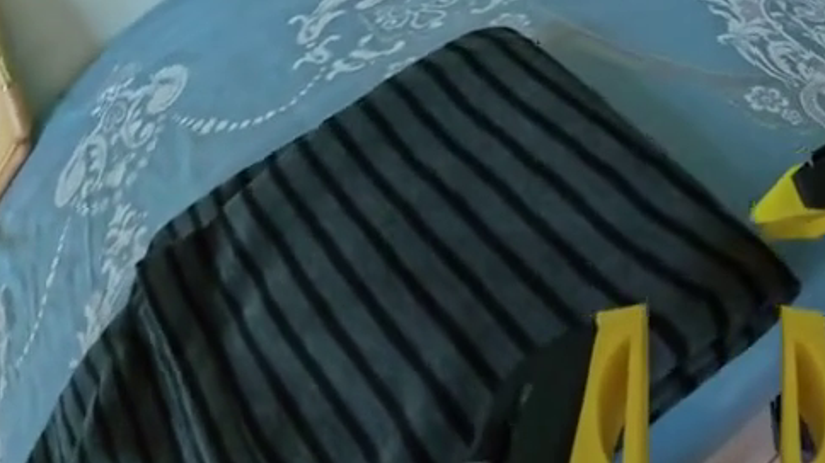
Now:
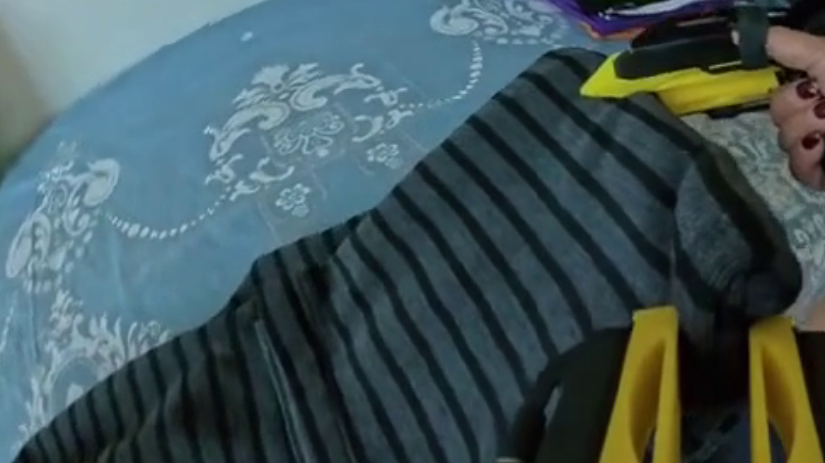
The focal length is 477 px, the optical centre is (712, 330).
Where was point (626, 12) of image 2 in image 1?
out of view
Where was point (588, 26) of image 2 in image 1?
out of view
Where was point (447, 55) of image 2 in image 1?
out of view
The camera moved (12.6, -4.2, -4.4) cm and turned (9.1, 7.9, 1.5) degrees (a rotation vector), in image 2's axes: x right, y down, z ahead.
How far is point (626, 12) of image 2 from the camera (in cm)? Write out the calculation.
Match in image 1: out of view, so can't triangulate
Depth by eye ~ 77.5 cm
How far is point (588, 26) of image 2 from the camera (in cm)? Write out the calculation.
Match in image 1: out of view, so can't triangulate
Depth by eye ~ 80.5 cm
